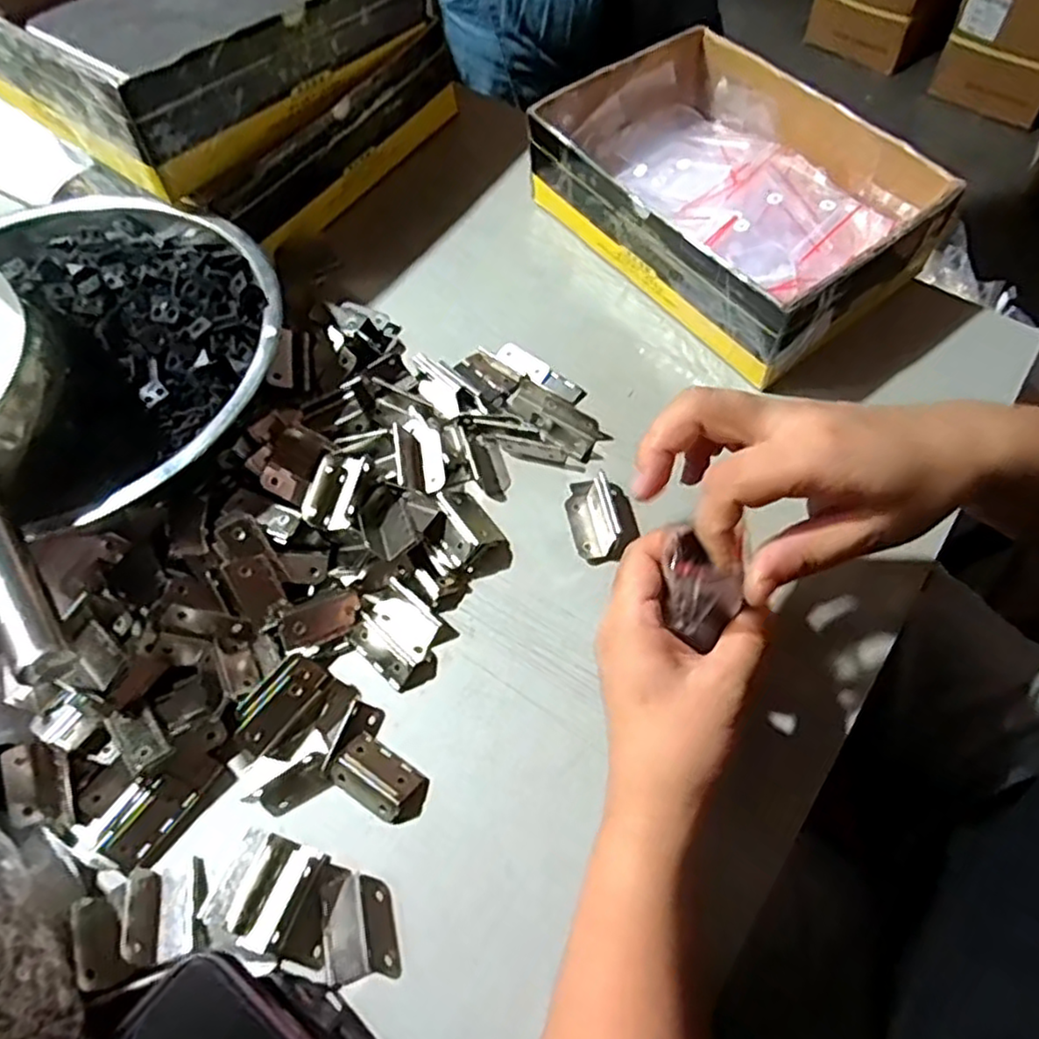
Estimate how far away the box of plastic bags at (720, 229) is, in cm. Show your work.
Opposite edges: (603, 70), (882, 304)
Actual size ≈ 26.5 cm
Size in pixels = √((882 - 603)² + (304 - 70)²) = 364 px
Focal length ≈ 700 px
Distance from the camera = focal length · actual size / size in pixels = 700 · 26.5 / 364 = 51.0 cm
